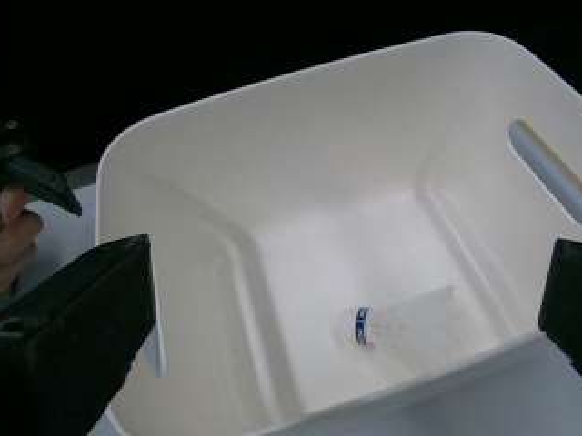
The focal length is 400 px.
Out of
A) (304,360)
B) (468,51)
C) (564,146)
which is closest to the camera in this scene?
(564,146)

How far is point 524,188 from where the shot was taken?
10.25 inches

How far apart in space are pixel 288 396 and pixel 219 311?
0.083m

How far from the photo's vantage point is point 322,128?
27.8cm

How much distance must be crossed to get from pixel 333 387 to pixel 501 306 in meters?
0.140

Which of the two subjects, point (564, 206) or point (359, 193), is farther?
point (359, 193)

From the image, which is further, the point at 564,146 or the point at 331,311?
the point at 331,311

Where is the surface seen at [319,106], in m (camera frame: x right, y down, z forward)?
(0.019, -0.074, 0.262)

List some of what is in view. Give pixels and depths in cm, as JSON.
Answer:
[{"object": "shuttlecock", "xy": [395, 329], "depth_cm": 29.5}]

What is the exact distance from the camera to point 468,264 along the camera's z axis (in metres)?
0.314

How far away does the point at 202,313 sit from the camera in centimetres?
29.0

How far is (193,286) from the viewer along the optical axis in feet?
0.958

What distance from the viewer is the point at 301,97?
9.90 inches

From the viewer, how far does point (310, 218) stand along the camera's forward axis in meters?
0.343

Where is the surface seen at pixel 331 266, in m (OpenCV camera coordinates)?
(0.034, 0.040, 0.329)

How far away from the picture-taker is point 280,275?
1.081 feet

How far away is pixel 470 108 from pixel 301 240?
169 mm

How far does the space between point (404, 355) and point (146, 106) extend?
99.6cm
